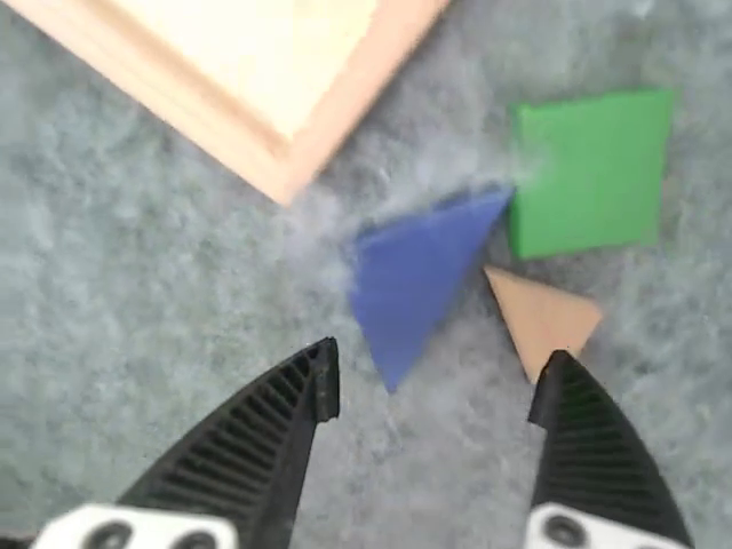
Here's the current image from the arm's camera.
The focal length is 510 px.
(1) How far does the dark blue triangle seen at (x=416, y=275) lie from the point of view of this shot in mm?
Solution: 133 mm
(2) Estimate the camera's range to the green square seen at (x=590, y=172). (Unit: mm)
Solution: 121 mm
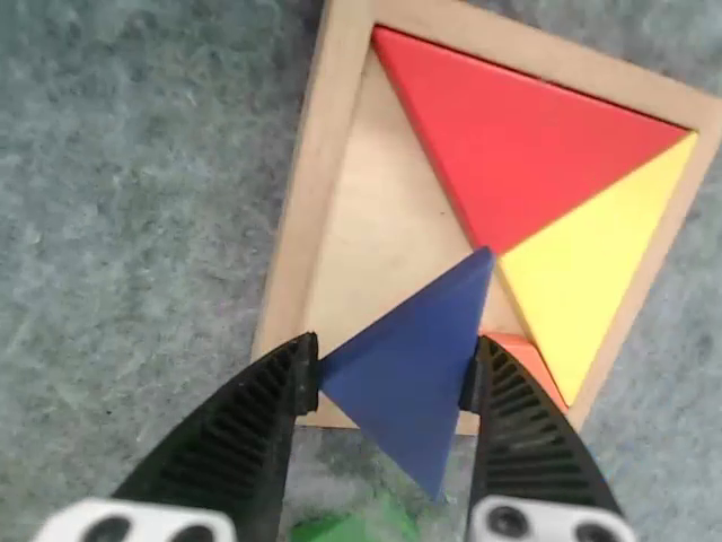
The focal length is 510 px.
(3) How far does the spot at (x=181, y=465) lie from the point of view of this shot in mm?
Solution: 83 mm
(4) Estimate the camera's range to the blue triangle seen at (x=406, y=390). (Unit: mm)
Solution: 126 mm
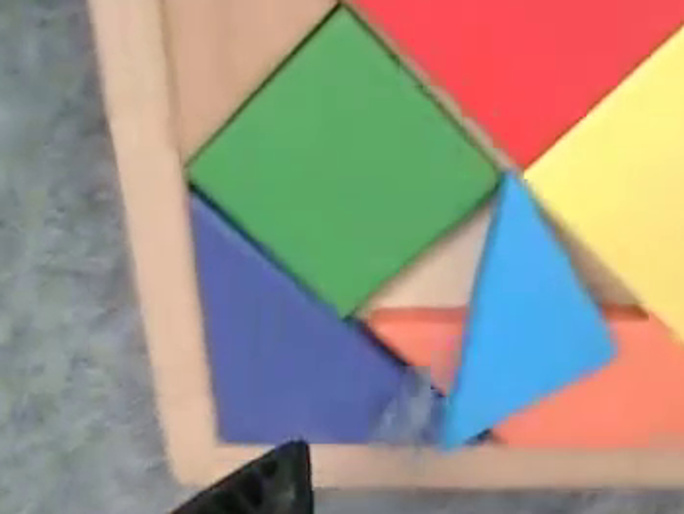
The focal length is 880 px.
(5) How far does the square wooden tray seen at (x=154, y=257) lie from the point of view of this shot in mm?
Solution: 146 mm
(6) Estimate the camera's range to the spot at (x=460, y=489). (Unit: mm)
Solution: 172 mm
